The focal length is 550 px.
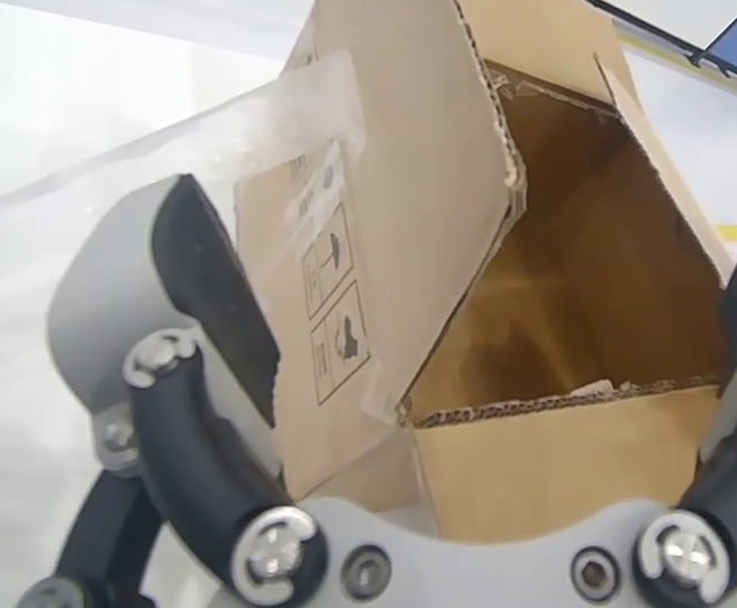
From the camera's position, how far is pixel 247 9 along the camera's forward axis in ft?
5.08

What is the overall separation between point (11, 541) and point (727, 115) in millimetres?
4118

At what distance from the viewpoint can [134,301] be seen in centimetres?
9.4

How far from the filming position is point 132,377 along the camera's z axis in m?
0.09

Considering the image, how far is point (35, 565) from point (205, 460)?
0.24 meters

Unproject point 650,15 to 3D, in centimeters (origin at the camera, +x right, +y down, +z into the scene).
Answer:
(181.9, -186.5, 303.2)

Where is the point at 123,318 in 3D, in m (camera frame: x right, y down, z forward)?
(-0.037, 0.002, 0.094)

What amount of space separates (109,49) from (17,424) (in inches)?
10.92

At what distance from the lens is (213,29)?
144.6cm

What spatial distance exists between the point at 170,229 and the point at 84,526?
0.150ft

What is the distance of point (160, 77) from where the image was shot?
1.409 feet

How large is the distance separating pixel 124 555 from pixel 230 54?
466mm

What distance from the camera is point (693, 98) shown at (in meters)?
3.02

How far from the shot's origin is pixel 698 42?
3332mm

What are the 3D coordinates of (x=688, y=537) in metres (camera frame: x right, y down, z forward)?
(0.036, 0.027, 0.061)

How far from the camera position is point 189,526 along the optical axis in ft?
0.26

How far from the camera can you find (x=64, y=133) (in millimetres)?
375

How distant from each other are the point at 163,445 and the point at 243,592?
0.03m
